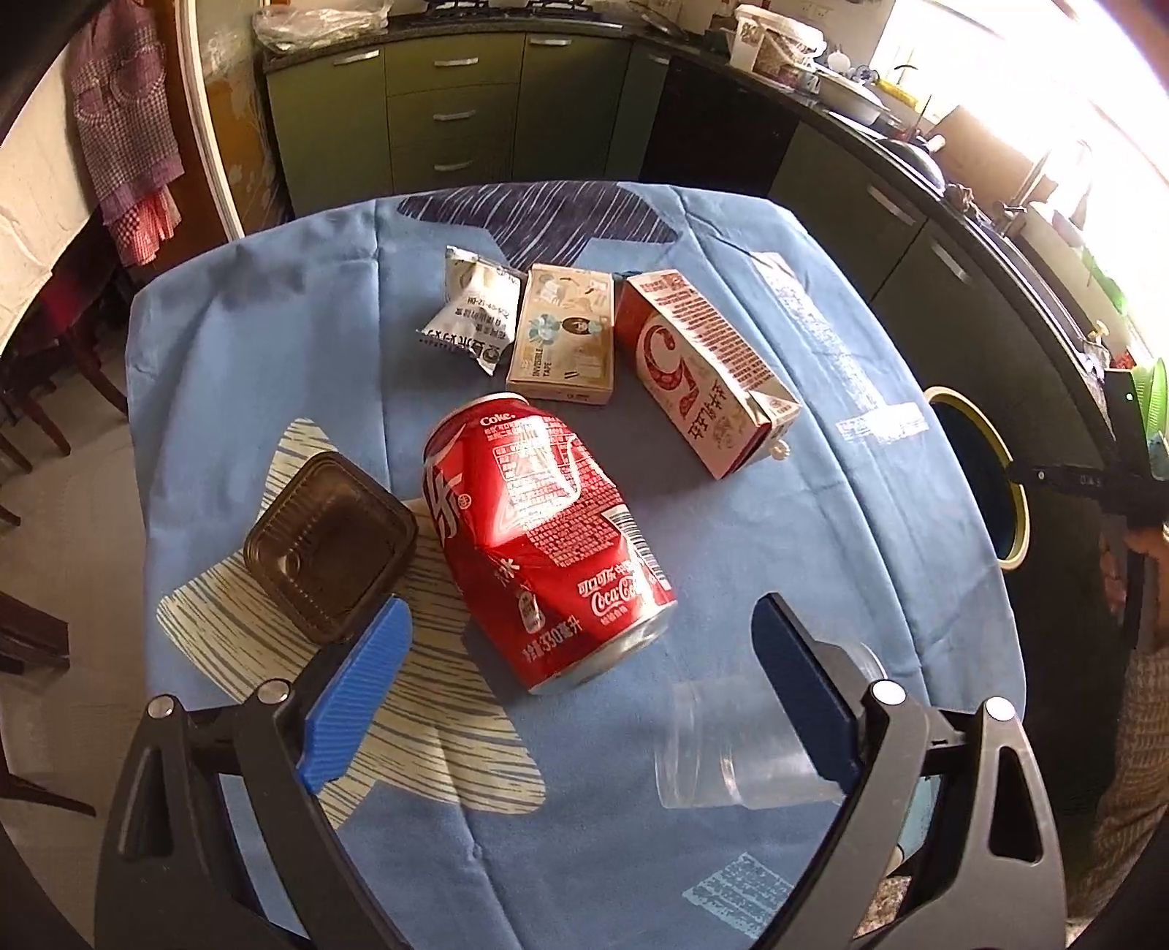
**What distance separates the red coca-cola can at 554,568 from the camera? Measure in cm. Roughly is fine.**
15 cm

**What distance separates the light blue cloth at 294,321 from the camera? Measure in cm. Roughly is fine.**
25 cm

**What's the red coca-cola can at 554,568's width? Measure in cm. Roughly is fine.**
7 cm

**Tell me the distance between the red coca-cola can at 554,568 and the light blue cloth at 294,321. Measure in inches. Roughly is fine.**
10 in

